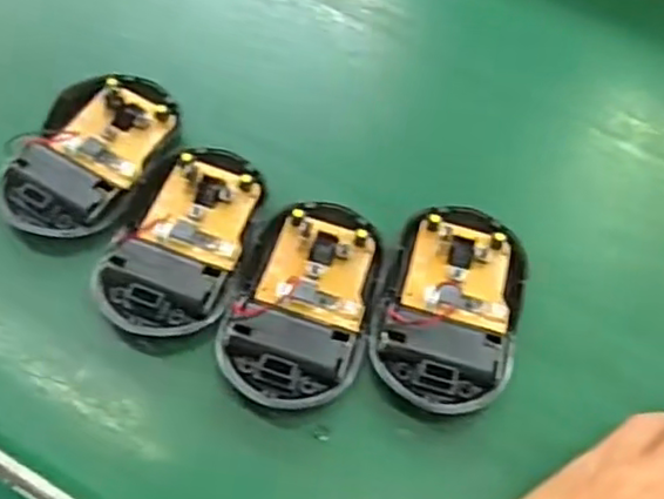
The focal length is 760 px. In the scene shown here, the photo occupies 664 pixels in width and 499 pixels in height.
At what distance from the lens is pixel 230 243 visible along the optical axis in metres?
0.337

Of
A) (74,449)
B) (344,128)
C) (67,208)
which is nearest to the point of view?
(74,449)

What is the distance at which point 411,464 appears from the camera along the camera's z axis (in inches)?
11.99

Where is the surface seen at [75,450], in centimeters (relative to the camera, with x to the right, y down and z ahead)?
(-10.1, 7.9, 29.9)

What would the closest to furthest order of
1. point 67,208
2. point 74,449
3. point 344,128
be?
point 74,449 < point 67,208 < point 344,128

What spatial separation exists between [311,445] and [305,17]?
0.236 m

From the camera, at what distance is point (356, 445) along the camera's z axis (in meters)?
0.304

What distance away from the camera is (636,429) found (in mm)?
283

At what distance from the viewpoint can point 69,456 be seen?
298 millimetres

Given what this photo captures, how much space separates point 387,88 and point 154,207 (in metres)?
0.147

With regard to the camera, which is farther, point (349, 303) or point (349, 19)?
point (349, 19)

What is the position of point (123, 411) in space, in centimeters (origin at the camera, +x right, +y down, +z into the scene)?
(-8.5, 6.6, 30.8)

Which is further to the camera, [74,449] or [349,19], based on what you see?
[349,19]

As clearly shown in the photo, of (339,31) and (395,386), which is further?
(339,31)

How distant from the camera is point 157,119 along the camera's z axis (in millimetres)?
366

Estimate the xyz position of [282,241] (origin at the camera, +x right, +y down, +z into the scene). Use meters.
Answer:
(-0.022, -0.004, 0.339)

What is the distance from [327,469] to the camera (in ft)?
0.987

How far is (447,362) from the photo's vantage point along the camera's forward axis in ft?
1.017

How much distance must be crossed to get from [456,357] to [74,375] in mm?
157

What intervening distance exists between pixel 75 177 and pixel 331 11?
0.569ft

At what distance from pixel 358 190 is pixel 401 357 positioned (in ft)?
0.325

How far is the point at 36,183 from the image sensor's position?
33.3cm

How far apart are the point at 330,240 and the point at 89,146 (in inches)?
4.81
